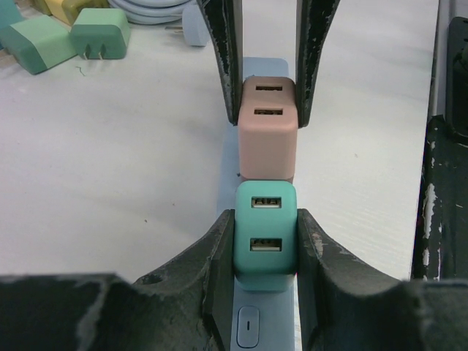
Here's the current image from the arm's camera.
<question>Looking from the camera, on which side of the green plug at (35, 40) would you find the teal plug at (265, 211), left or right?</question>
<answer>right</answer>
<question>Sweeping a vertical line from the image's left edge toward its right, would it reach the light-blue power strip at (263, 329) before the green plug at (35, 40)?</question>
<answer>no</answer>
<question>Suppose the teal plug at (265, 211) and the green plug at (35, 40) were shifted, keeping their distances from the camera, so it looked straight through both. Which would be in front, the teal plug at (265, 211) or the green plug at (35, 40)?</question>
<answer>the teal plug</answer>
